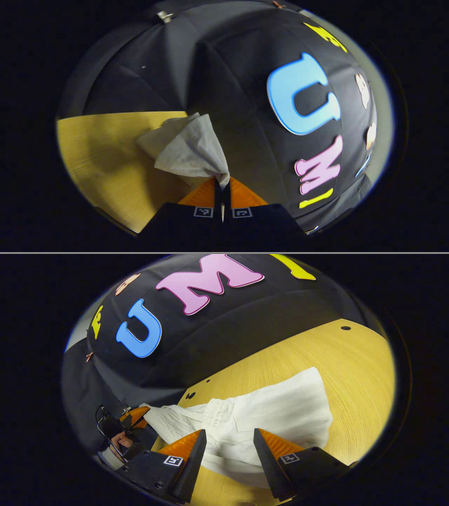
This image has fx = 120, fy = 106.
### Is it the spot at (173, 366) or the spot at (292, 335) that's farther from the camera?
The spot at (173, 366).

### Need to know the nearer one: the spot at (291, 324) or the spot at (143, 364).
The spot at (291, 324).

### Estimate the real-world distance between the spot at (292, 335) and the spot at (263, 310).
198 mm.

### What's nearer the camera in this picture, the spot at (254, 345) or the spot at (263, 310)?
The spot at (263, 310).

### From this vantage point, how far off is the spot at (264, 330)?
406 mm.

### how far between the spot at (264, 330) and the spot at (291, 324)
134 mm.

